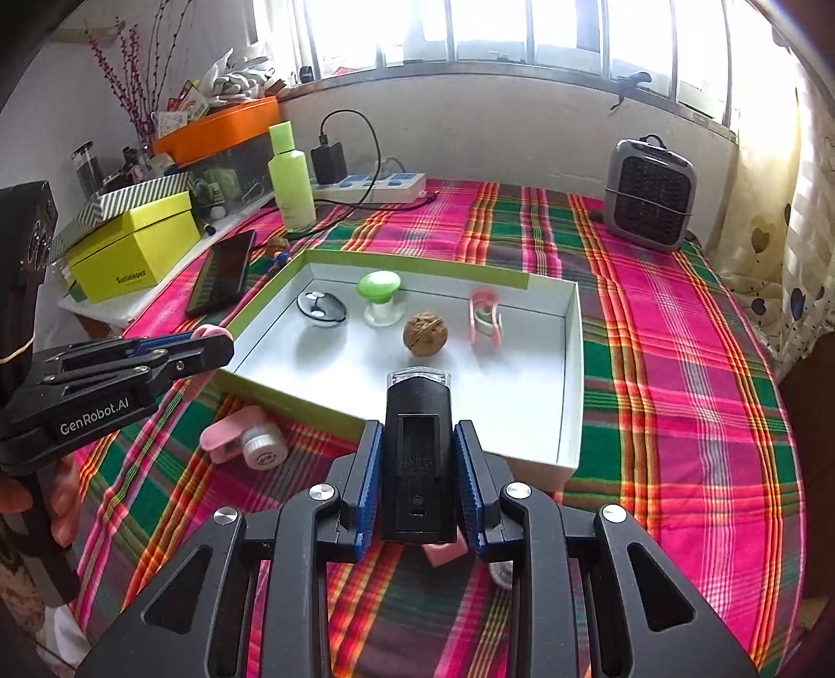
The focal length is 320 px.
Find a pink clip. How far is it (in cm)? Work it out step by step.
Position in the image: (482, 300)
Opposite edges: (469, 318), (501, 318)
Span in pixels = 501 − 469 = 32 px
Real span ≈ 2.3 cm
Distance = focal length × real span / span in pixels = 320 × 2.3 / 32 = 23.0 cm
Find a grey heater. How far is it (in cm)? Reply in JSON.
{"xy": [651, 189], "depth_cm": 26.6}
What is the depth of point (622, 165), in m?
0.27
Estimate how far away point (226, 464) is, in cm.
17.6
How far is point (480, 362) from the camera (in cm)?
21.5
